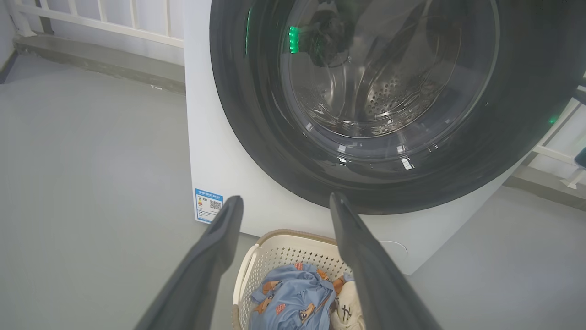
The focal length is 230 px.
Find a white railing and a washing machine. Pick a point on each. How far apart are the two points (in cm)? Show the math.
White railing: at (133, 32), depth ≈ 118.7 cm
Washing machine: at (383, 101), depth ≈ 38.8 cm
Offset across the image ≈ 122.9 cm
Depth offset = 118.7 − 38.8 = 79.9 cm
Total distance = √(offset across the image² + depth offset²) = √(122.9² + 79.9²) = 146.6 cm
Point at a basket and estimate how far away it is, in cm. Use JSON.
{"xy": [285, 246], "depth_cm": 49.1}
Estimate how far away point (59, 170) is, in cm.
64.0
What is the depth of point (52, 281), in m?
0.422
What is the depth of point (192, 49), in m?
0.341
